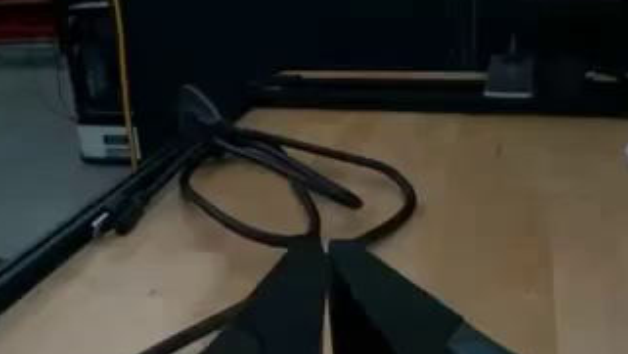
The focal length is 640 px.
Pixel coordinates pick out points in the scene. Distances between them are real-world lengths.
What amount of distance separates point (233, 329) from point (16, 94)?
4164mm

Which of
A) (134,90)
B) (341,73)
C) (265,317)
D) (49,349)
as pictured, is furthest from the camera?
(134,90)

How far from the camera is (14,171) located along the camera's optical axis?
2684 mm

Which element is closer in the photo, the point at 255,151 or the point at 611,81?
the point at 255,151

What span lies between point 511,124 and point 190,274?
39.7 centimetres

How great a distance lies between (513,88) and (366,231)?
0.338m

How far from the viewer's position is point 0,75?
4204 millimetres

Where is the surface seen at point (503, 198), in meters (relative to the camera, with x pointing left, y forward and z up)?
(-0.152, 0.525, -0.017)

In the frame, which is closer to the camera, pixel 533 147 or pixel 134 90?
pixel 533 147

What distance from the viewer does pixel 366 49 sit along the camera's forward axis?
4.143 feet

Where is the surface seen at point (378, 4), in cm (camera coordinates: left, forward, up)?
(-12.2, 122.0, 33.1)

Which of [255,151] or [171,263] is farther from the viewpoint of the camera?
[255,151]

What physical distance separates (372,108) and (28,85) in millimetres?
3768

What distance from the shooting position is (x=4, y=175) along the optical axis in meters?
2.642

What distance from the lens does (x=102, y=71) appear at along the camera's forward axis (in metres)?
2.545

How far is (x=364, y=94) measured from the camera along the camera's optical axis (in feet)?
2.501

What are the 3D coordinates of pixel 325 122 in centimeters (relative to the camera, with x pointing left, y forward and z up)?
(-1.2, 72.1, 6.2)

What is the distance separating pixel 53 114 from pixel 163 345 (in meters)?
3.347

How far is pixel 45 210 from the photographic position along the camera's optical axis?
7.628 feet

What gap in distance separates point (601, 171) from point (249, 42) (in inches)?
36.77

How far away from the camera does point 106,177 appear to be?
101.79 inches

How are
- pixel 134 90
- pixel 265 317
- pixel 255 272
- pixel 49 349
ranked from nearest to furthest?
pixel 265 317 → pixel 49 349 → pixel 255 272 → pixel 134 90

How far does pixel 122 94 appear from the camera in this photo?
157.4 centimetres
